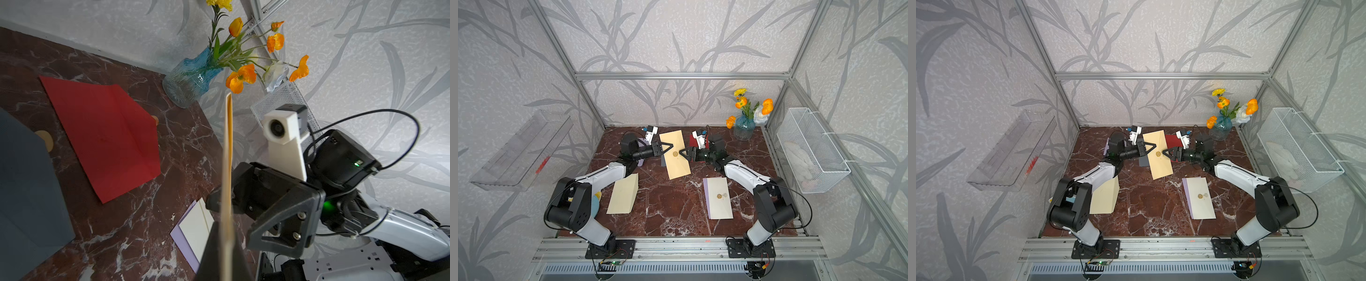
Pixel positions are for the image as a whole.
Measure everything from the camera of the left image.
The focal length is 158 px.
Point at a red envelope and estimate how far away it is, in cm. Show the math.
Pixel: (109, 136)
Opposite edges: (69, 141), (139, 106)
Size in pixels = sqrt((139 - 69)^2 + (141 - 106)^2) = 78 px
Physical size: about 14.5 cm
Depth = focal length * physical size / size in pixels = 158 * 14.5 / 78 = 29.4 cm
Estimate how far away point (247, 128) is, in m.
0.764
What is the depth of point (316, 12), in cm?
60.3
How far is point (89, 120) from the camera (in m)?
0.289
